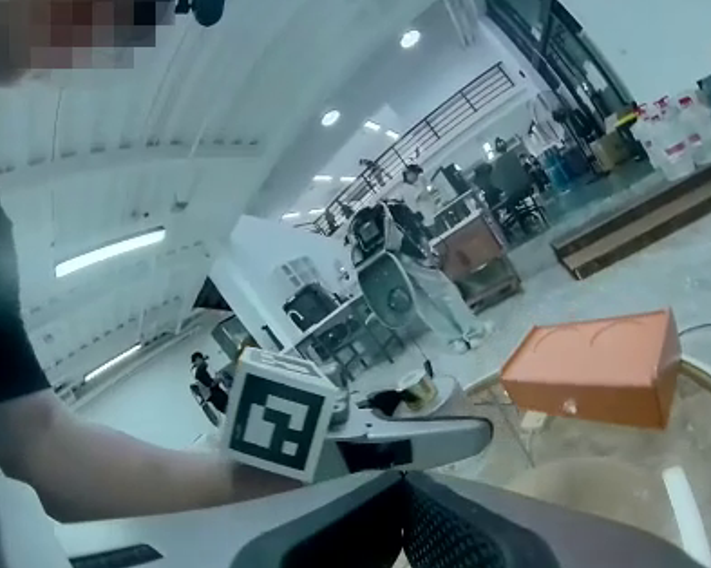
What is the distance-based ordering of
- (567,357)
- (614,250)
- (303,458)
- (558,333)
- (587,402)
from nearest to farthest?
(303,458) < (587,402) < (567,357) < (558,333) < (614,250)

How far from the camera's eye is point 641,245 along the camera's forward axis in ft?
4.042

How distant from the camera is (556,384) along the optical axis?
288mm

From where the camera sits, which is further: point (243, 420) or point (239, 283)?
point (239, 283)

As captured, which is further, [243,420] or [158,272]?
[158,272]

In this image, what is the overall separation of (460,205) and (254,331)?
383.5 cm

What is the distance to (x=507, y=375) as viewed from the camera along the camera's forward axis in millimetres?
376

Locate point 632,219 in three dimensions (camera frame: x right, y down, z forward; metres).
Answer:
(1.991, -0.595, 1.431)

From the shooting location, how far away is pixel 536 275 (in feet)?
7.121

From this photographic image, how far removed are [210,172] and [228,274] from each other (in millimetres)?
1878

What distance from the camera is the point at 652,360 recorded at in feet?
0.631

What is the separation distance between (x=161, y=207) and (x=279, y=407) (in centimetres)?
364.4

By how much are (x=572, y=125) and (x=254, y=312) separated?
701.0 cm

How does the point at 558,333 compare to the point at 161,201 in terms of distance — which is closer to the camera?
the point at 558,333

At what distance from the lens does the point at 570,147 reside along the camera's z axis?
15.147 feet

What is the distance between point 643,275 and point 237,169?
3867mm

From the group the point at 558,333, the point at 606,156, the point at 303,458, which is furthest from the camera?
the point at 606,156

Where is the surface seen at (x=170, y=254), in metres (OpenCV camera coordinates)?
(-2.766, -0.527, 3.885)

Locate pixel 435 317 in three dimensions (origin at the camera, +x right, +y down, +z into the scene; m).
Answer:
(0.529, 0.215, 1.757)

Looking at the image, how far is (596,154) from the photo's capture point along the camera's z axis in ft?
9.706

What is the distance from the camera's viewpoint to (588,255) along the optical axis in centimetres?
152.6

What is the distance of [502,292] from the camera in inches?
88.91
